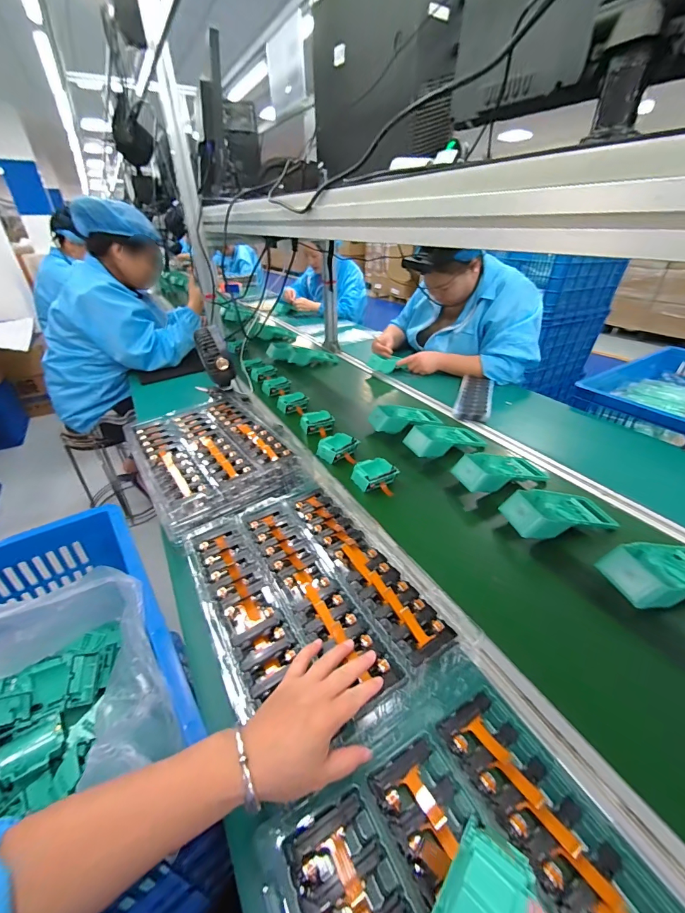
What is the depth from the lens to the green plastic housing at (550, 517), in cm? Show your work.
Edges: (501, 514), (607, 514)
Actual span across the line of sight ≈ 18.8 cm
Apparent span = 607 - 501 = 106 px
Focal length ≈ 360 px
Distance from the camera = focal length × actual span / apparent span = 360 × 18.8 / 106 = 63.8 cm
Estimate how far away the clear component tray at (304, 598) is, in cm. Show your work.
Edges: (197, 533), (373, 723)
Actual span across the line of sight ≈ 36.7 cm
Apparent span = √((373 - 197)² + (723 - 533)²) = 259 px
Distance from the camera = focal length × actual span / apparent span = 360 × 36.7 / 259 = 51.0 cm
